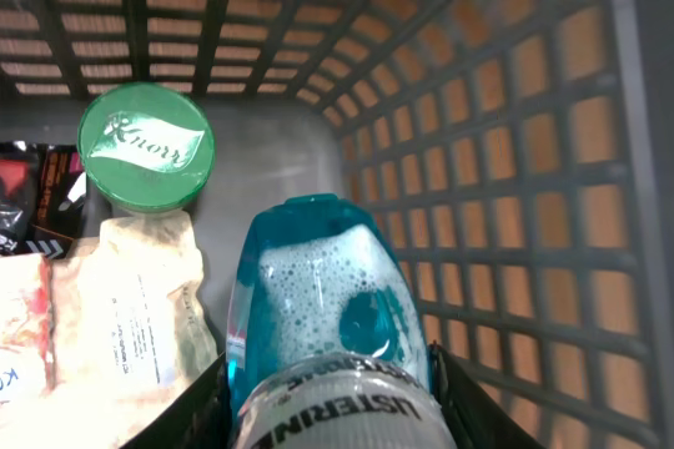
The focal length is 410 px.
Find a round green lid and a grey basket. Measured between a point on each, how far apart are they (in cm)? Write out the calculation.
Round green lid: at (146, 142), depth ≈ 20.5 cm
Grey basket: at (529, 116), depth ≈ 17.6 cm
Difference in the image plane ≈ 18.1 cm
Depth difference = 20.5 - 17.6 = 2.9 cm
Distance = √(difference in the image plane² + depth difference²) = √(18.1² + 2.9²) = 18.3 cm
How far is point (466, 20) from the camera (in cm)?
19.1
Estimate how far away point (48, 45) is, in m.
0.198
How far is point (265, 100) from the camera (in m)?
0.308
